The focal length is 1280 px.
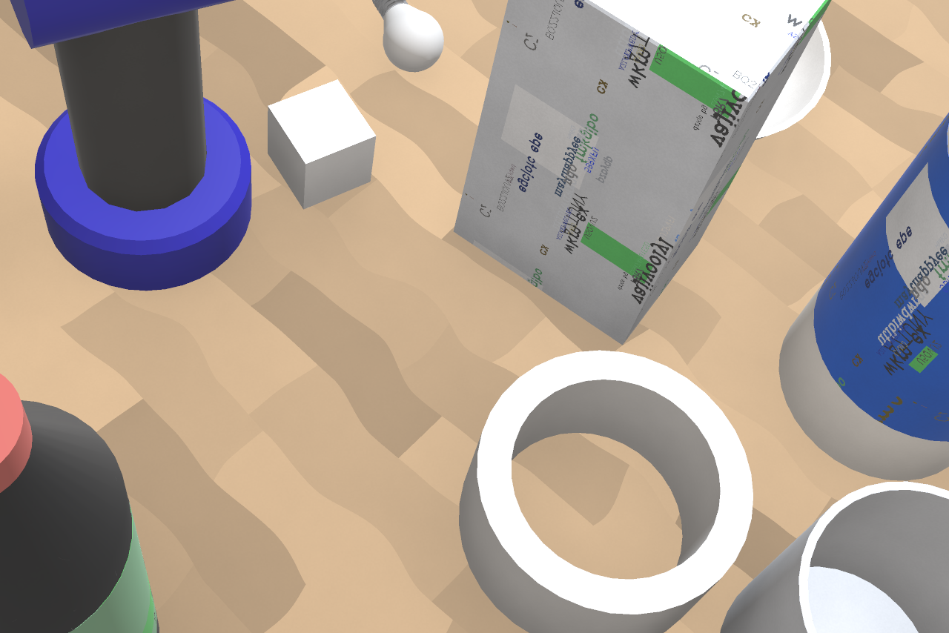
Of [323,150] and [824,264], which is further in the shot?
[824,264]

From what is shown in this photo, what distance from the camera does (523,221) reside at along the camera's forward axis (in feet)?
1.690

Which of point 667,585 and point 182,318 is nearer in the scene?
point 667,585

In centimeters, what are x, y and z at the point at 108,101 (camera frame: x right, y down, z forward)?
(-12.5, -7.3, 43.7)

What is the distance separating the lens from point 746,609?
0.454m

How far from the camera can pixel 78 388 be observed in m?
0.492

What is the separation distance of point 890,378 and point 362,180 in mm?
233

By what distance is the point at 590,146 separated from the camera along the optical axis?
457 millimetres

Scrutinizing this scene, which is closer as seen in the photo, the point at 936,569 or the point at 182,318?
the point at 936,569

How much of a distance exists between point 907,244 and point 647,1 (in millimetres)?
121

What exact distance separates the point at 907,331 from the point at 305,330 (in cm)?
23.1

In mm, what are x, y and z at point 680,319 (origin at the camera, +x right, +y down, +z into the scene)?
(88, 1, 547)

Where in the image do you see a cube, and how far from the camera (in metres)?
(320, 143), 0.525 metres

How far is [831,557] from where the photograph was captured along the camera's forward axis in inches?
19.15

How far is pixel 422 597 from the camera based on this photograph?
0.471 metres

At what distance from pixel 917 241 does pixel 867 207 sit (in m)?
0.170

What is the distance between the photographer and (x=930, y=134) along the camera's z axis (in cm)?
62.0

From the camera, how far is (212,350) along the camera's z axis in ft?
1.667
